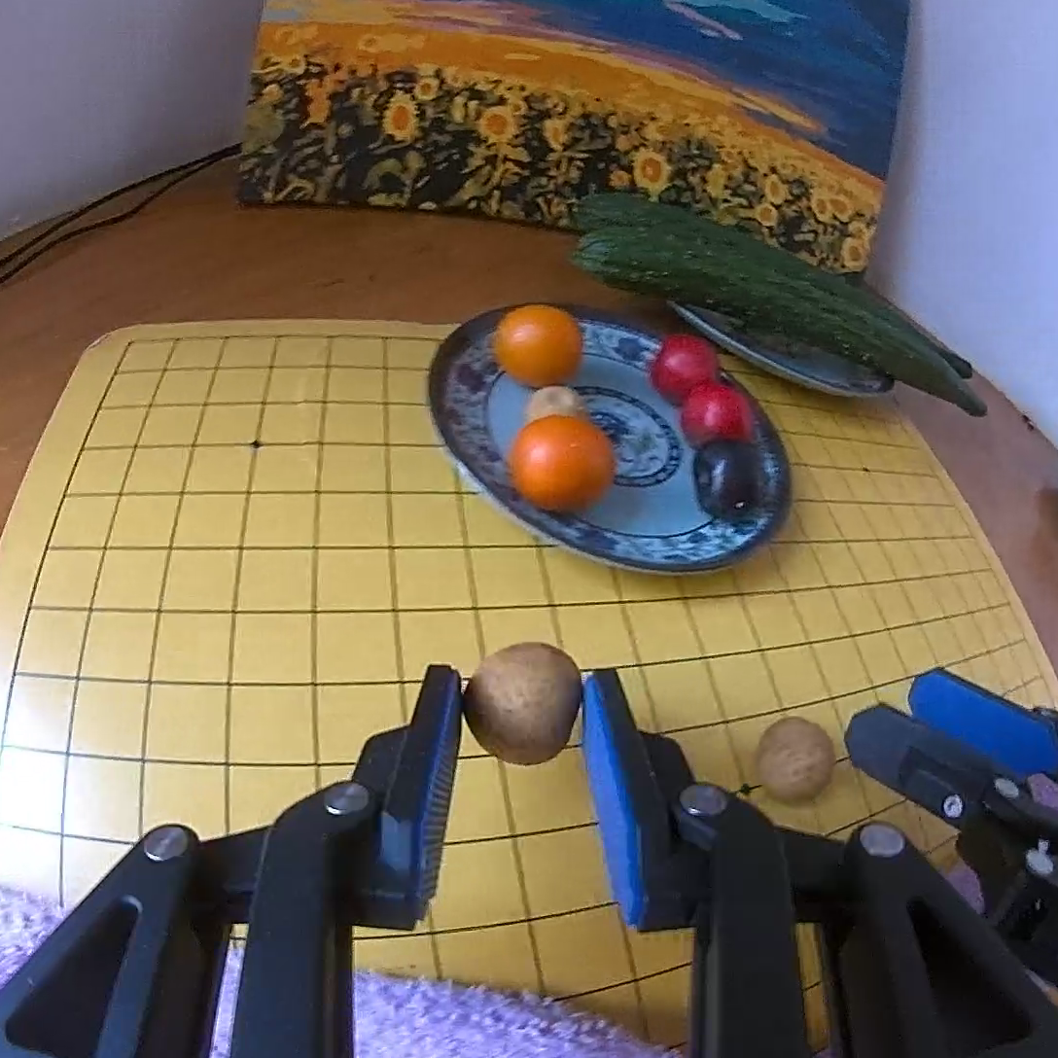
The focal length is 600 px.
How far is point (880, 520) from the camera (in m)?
0.247
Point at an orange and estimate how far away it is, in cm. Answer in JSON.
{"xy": [559, 458], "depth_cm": 17.7}
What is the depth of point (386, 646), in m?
0.160
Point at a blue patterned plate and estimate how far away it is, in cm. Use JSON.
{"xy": [646, 523], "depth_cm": 20.3}
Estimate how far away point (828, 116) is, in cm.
33.3
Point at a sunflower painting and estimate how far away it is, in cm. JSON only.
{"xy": [505, 41], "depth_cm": 28.6}
